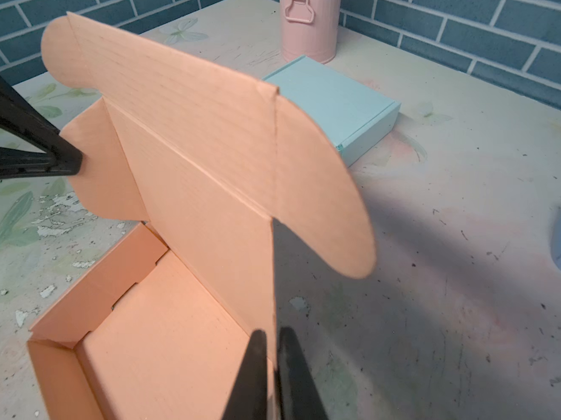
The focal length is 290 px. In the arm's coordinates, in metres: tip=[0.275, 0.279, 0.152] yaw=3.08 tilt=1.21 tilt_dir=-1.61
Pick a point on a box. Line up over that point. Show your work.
Box: pixel (353, 113)
Going straight down, the gripper lands at: (280, 405)
Error right in the picture ~ 0.093 m
Error up in the picture ~ 0.242 m
Picture right, in the arm's axes = (cos(yaw), sin(yaw)) = (cos(3.08), sin(3.08)) = (-0.998, 0.062)
Picture up, in the arm's axes = (-sin(yaw), cos(yaw)) = (-0.062, -0.998)
Move = error right * picture right + error up * picture up = 0.093 * (-0.998, 0.062) + 0.242 * (-0.062, -0.998) = (-0.108, -0.236) m
Goal = tip + move = (0.275, 0.279) + (-0.108, -0.236) = (0.167, 0.043) m
Distance to move = sqrt((-0.108)**2 + (-0.236)**2) = 0.260 m
Lined up already (within 0.02 m)? 0.260 >= 0.02, so no
